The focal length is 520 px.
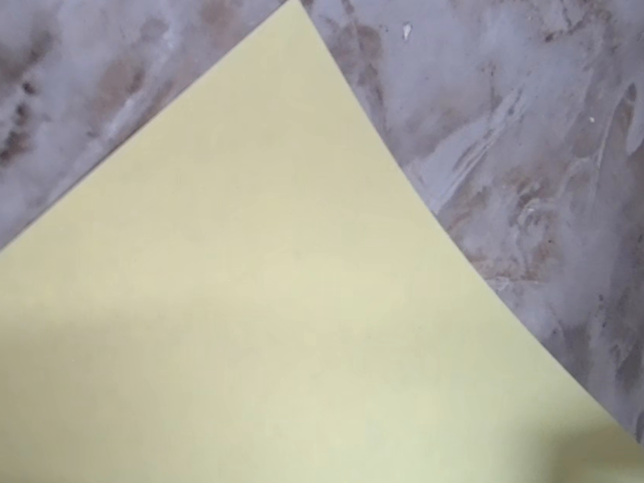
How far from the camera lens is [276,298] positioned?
4.21 inches

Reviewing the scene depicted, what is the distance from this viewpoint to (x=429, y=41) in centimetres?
14.3

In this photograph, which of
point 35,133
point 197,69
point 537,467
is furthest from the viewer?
point 537,467

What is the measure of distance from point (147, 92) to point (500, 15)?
0.105m

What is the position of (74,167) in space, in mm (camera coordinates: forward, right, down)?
(84, -43, -12)

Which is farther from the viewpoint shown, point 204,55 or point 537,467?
point 537,467

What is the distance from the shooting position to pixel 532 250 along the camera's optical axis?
163mm

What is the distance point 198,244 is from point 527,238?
100mm

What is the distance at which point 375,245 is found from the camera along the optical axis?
125 millimetres

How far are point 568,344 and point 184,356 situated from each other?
12.1 cm

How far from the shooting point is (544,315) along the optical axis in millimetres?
164

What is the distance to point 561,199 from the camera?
17.3cm

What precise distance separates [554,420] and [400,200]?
0.074m

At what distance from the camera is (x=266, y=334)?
4.12 inches

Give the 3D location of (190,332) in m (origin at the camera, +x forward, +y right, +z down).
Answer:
(0.094, -0.025, 0.016)

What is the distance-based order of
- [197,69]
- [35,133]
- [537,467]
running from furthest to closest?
[537,467]
[197,69]
[35,133]

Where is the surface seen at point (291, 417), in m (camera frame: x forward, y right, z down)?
(0.107, -0.007, 0.034)

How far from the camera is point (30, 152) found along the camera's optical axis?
79 millimetres

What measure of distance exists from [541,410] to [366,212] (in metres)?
0.074

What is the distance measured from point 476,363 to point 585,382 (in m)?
0.051

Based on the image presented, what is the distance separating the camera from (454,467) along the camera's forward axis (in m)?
0.133

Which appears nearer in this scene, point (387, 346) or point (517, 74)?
point (387, 346)

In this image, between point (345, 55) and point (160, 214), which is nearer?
point (160, 214)
